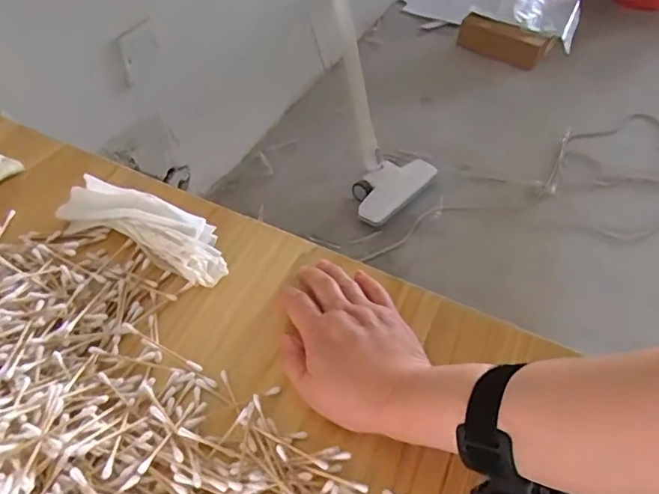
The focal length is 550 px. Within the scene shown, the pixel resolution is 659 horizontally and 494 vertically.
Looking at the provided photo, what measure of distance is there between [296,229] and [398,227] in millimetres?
223

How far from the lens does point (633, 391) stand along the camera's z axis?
0.262 metres

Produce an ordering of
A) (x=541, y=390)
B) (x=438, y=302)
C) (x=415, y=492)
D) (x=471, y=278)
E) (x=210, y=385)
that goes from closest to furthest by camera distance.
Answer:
(x=541, y=390) < (x=415, y=492) < (x=210, y=385) < (x=438, y=302) < (x=471, y=278)

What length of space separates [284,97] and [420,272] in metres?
0.474

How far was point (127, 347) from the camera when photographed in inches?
17.47

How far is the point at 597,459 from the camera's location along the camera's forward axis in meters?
0.274

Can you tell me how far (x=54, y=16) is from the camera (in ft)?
3.308

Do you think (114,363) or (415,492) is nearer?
(415,492)

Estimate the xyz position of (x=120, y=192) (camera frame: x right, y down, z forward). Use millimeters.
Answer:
(-193, -50, 509)

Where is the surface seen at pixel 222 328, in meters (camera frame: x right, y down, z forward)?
(-0.090, 0.069, 0.461)

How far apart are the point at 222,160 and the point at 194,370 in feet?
2.688

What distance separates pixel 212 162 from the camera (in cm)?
117.0

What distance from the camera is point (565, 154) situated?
138.6 centimetres

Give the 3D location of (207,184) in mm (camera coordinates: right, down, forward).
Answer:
(-263, -135, 1181)

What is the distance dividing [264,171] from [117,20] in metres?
0.424

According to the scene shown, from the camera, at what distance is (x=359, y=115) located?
1.154 meters

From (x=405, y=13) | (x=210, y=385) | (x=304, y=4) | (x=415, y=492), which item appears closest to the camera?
(x=415, y=492)

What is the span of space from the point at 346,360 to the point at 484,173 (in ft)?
3.294

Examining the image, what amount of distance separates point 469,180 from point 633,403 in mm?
1067

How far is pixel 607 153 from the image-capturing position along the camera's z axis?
1.387 metres

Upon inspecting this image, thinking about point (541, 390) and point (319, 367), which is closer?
point (541, 390)

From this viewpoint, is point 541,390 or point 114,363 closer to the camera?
point 541,390

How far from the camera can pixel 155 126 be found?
3.207 feet
